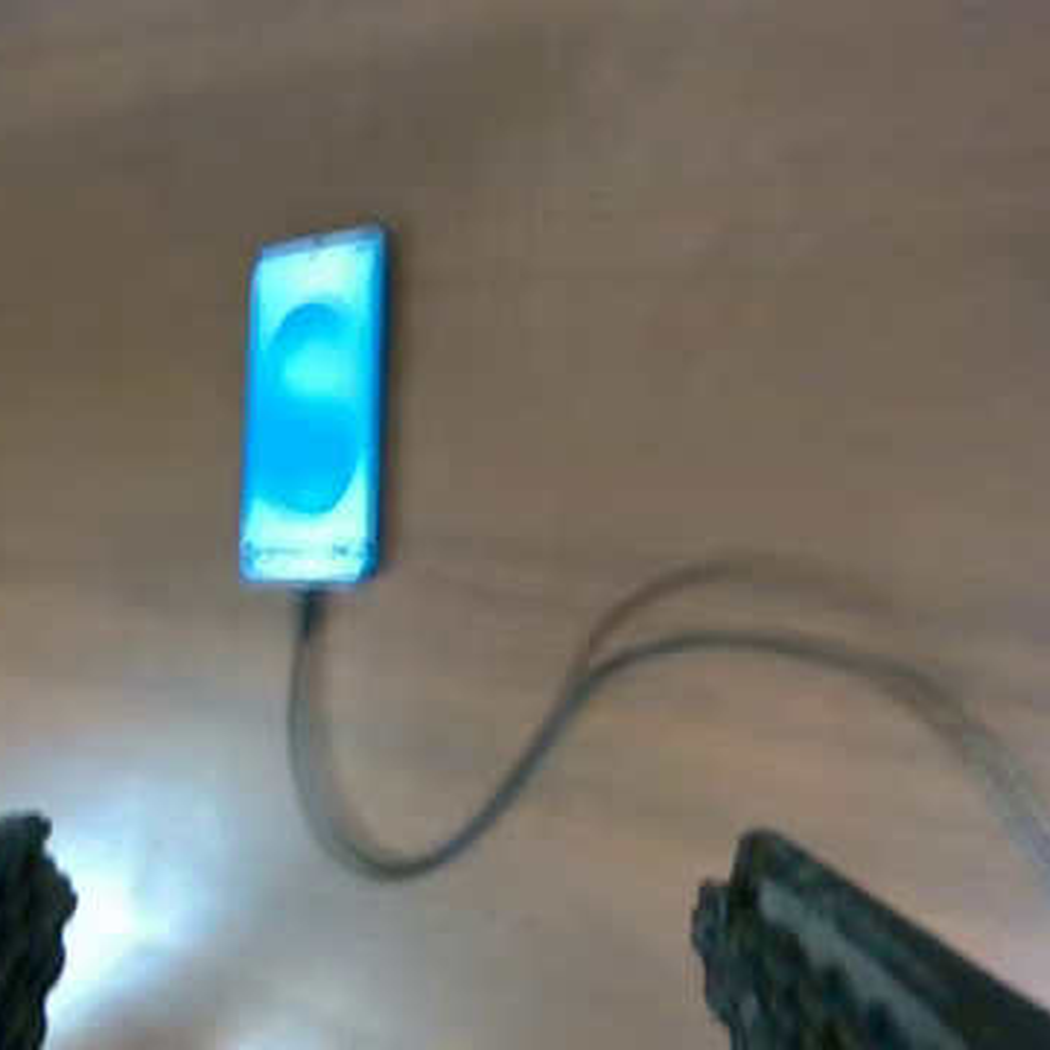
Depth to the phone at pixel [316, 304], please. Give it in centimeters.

44.5 centimeters

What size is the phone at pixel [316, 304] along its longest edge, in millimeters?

162 millimeters

